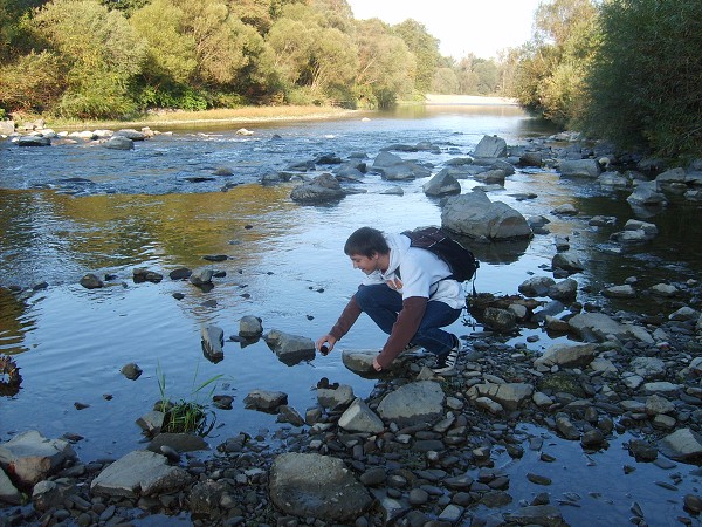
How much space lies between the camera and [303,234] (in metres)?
12.3

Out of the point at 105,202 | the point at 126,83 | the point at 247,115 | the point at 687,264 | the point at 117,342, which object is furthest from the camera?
the point at 247,115

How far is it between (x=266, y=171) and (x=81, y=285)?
41.7 ft

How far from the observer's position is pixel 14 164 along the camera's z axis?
21.8 meters

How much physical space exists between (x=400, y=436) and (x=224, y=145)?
26.0 m

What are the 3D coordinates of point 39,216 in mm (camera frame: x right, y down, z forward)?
(-6400, -973, 13602)

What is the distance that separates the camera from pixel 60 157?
23.7 metres

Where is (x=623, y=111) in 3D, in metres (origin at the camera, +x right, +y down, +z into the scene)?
(9.30, -5.18, 22.66)

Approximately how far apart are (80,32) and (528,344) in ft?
138

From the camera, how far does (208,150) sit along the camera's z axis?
1068 inches

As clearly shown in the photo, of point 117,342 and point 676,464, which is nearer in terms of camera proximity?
point 676,464

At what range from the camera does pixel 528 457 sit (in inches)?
179

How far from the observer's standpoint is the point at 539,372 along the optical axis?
5.79m

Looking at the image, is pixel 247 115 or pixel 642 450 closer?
pixel 642 450

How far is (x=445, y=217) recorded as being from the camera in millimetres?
12586

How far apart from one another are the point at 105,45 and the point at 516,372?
4398cm

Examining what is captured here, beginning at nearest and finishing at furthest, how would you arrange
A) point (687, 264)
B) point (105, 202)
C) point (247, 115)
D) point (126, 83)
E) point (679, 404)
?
point (679, 404) → point (687, 264) → point (105, 202) → point (126, 83) → point (247, 115)

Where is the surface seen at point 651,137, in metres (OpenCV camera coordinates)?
(9.67, -4.05, 21.34)

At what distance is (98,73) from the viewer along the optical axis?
137 feet

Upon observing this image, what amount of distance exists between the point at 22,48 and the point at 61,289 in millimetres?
36944

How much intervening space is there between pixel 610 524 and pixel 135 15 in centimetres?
5327

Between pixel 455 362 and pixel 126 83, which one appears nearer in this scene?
pixel 455 362

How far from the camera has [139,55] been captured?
44938mm
